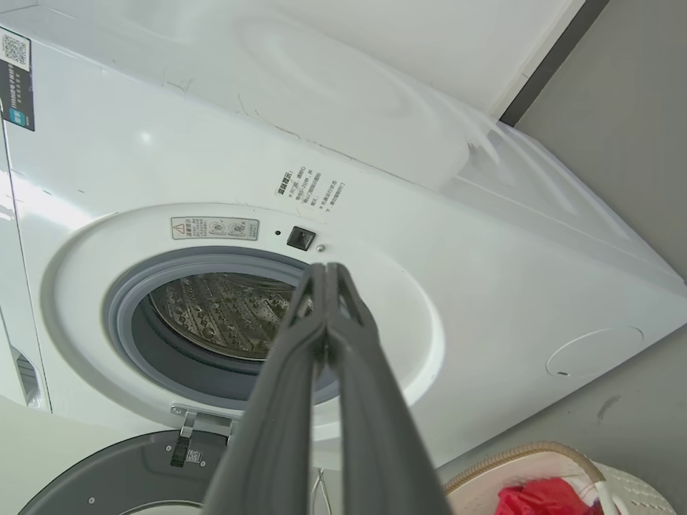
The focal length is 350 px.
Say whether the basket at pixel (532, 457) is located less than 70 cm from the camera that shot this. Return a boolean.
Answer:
true
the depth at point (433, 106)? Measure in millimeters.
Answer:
564
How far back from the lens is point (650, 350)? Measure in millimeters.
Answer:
473
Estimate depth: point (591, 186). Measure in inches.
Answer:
24.9
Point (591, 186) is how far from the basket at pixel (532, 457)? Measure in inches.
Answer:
18.3
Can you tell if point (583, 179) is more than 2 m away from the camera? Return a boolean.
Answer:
false
